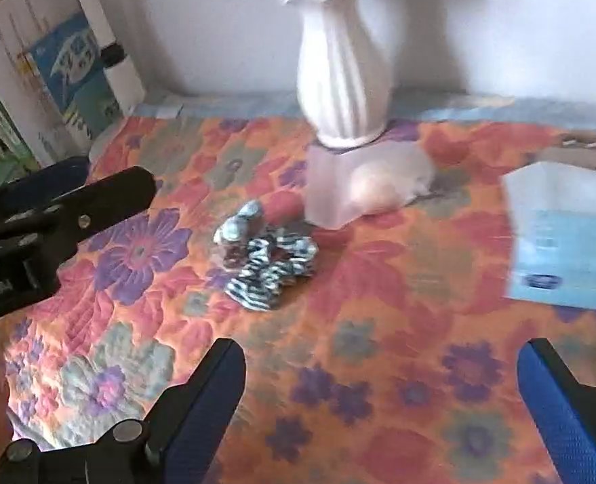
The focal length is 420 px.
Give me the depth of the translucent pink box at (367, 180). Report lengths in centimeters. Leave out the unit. 32.9
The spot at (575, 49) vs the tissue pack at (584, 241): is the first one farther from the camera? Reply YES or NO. YES
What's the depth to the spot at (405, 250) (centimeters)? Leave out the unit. 31.7
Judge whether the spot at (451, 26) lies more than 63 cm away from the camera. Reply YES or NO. NO
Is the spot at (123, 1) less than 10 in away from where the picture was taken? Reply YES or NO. NO
